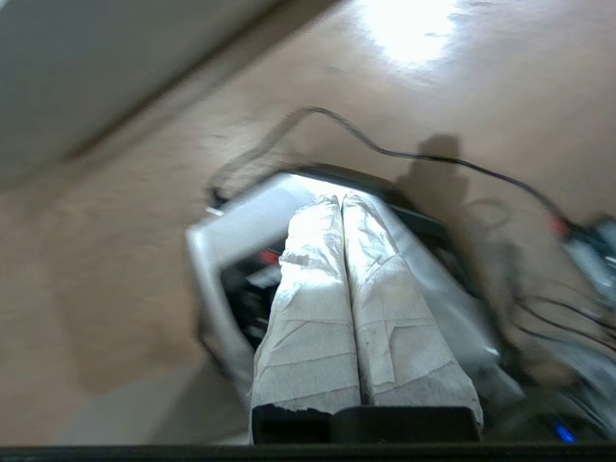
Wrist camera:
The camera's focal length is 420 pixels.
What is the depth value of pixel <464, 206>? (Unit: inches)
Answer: Approximately 34.3 in.
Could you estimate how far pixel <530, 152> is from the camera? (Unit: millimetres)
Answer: 802 mm from the camera.
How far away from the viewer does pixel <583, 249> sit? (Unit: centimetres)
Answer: About 84.6 cm.
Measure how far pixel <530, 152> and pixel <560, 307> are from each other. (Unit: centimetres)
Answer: Around 35.1 cm.
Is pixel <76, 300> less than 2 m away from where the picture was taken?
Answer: yes
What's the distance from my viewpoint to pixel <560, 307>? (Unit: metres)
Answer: Depth: 0.897 m.
